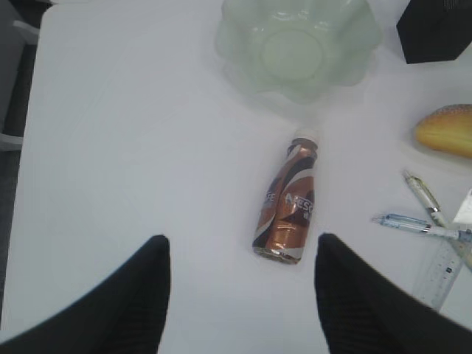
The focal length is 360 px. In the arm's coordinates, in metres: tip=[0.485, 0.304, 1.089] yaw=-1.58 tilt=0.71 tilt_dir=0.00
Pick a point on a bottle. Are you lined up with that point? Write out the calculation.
Bottle: at (287, 208)
Where the gripper would land, going straight down: (240, 284)
Offset right in the image ≈ 0.051 m
Offset up in the image ≈ 0.077 m
Image right, in the arm's axes = (cos(yaw), sin(yaw)) = (cos(-1.58), sin(-1.58)) = (-0.009, -1.000)
Image up, in the arm's axes = (-sin(yaw), cos(yaw)) = (1.000, -0.009)
Move = offset right × image right + offset up × image up = 0.051 × (-0.009, -1.000) + 0.077 × (1.000, -0.009) = (0.077, -0.052) m
Target = tip + move = (0.485, 0.304) + (0.077, -0.052) = (0.562, 0.252) m
Distance to move = √(0.077² + (-0.052)²) = 0.093 m
Lined up (within 0.02 m)? 0.093 ≥ 0.02, so no
